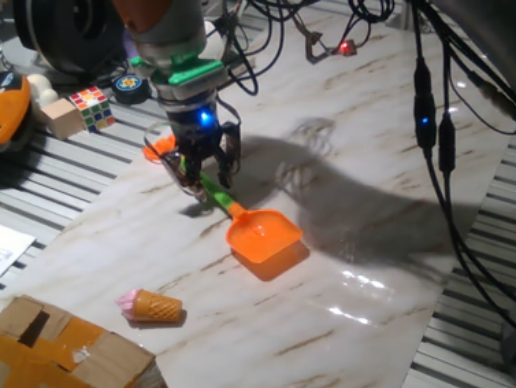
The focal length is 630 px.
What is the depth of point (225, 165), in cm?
102.5
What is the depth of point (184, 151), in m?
0.96
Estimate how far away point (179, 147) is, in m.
0.96
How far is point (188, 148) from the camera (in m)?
0.97
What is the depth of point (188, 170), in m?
1.01
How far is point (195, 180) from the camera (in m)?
1.00
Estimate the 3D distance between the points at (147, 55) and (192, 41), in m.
0.07
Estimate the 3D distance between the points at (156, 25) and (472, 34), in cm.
44.6
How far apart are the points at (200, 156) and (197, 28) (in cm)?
20.2
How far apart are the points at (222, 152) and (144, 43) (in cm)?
21.8
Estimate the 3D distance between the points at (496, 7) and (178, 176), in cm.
59.1
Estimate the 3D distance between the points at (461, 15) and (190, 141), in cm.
52.9
